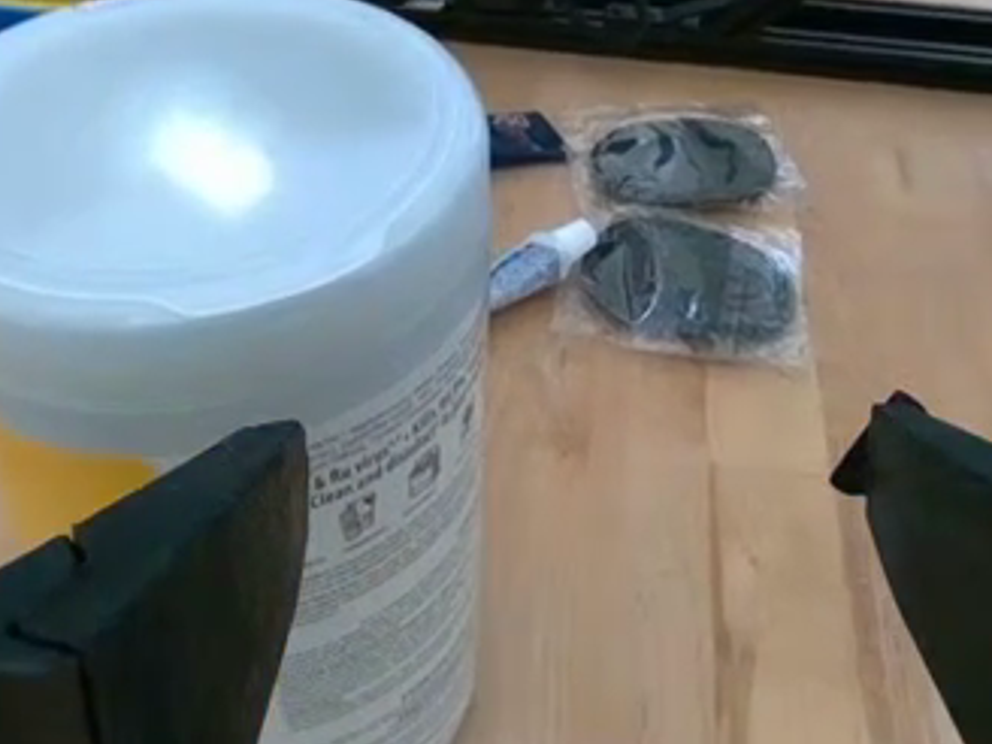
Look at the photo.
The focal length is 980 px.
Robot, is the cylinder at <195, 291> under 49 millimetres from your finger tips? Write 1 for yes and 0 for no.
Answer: 0
